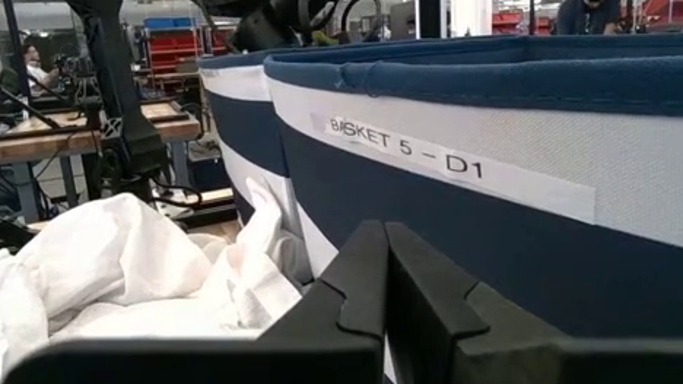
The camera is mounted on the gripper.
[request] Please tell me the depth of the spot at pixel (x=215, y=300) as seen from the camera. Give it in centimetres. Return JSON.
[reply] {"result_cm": 37.2}
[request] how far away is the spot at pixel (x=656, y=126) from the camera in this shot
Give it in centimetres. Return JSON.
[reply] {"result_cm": 8.4}
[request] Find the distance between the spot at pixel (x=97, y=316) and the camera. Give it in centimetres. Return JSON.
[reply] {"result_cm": 37.4}
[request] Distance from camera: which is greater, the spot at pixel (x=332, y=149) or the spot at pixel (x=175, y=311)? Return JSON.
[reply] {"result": "spot at pixel (x=175, y=311)"}
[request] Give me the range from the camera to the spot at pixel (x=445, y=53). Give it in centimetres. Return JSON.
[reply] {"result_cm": 40.1}
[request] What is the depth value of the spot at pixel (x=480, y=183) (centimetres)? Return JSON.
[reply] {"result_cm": 12.7}
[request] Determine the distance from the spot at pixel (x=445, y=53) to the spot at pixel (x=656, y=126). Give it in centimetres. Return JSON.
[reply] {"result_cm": 33.7}
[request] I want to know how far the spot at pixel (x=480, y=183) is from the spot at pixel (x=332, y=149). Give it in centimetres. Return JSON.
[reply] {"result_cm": 9.2}
